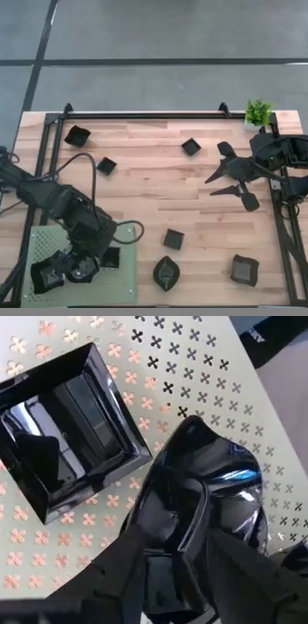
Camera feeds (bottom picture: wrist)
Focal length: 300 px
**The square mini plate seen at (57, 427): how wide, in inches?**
Looks like 2.4 in.

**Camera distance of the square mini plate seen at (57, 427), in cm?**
About 14.1 cm.

